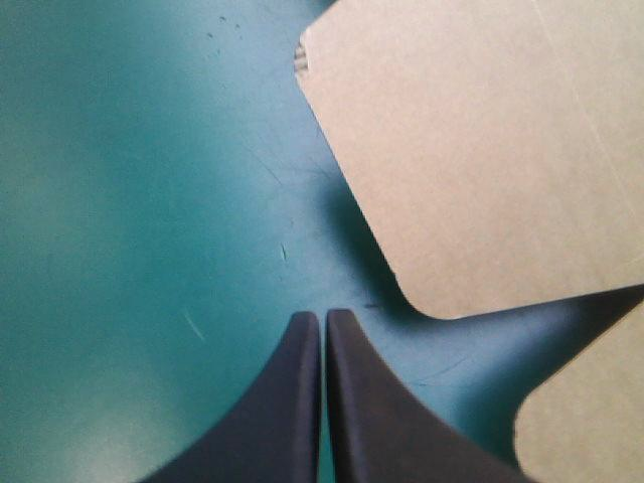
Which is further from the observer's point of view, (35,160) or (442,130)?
(35,160)

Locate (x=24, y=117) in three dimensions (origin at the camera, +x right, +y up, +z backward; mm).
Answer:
(-157, 53, -269)

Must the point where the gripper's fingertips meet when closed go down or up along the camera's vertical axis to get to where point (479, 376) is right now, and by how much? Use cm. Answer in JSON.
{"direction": "down", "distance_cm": 3.9}

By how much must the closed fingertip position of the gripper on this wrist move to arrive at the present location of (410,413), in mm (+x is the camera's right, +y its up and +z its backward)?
(12, 2, 45)

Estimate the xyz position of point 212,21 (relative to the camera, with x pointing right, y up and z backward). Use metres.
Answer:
(-0.059, 0.110, -0.283)

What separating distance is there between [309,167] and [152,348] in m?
0.114

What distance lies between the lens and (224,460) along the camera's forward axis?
0.062m

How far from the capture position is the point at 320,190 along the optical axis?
25.0 cm

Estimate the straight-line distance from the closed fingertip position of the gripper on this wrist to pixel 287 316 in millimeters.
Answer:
114

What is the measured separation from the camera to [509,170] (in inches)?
6.46

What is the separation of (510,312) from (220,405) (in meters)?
0.137

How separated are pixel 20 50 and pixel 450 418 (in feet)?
0.965

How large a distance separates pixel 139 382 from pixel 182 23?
0.193 m

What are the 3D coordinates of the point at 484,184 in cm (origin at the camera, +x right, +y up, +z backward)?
(5.6, 1.1, -16.8)

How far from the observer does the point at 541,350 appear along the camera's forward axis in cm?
22.4

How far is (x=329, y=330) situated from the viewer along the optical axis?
0.103m

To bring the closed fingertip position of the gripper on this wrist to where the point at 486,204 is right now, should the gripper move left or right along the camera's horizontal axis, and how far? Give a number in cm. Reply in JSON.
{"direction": "right", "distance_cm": 5.6}

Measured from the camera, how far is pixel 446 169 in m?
0.172

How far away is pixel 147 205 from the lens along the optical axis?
25.1cm

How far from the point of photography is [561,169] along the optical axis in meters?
0.158

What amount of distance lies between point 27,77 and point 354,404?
0.279 meters

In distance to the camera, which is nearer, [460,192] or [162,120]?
[460,192]

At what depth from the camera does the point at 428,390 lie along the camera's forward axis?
0.220 meters

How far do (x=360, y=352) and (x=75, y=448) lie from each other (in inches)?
7.23
